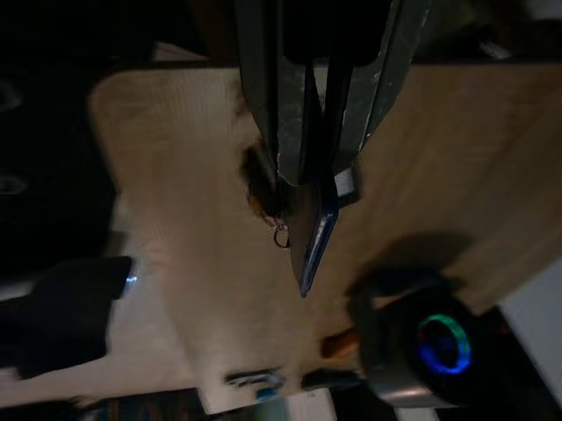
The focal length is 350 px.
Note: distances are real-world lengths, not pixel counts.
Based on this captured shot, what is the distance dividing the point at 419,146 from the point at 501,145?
89 millimetres

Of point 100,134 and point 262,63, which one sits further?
point 100,134

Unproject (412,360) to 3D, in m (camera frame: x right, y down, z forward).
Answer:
(0.161, 0.177, 0.424)

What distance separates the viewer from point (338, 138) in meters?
0.082

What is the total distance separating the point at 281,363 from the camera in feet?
2.629

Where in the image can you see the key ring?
(279, 235)

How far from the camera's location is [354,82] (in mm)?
70

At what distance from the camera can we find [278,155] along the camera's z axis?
0.085m

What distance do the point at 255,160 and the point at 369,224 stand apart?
19.1 cm

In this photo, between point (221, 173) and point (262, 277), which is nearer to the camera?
point (221, 173)

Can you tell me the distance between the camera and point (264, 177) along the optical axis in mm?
228

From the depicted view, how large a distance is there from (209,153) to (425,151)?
0.611 feet

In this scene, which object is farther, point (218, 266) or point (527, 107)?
point (218, 266)

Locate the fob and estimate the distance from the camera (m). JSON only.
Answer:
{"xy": [315, 238], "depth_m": 0.102}

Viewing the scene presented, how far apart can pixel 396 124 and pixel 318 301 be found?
1.101 feet

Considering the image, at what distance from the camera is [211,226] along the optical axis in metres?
0.329

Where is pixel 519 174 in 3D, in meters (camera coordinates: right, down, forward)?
(0.254, -0.044, 0.367)

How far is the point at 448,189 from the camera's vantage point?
36.1 centimetres

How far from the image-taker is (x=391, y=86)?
0.236 ft
